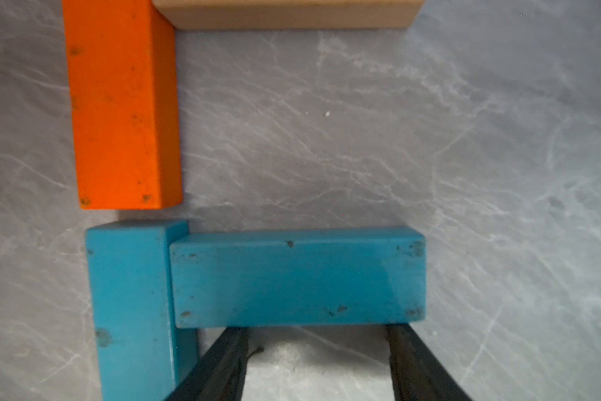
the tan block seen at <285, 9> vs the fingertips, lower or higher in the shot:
higher
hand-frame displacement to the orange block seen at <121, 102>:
7 cm to the left; 8 cm up; 2 cm forward
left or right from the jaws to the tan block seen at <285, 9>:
left
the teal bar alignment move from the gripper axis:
1 cm to the left; 3 cm up
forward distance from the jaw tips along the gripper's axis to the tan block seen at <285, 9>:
3 cm
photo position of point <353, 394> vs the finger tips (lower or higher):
lower
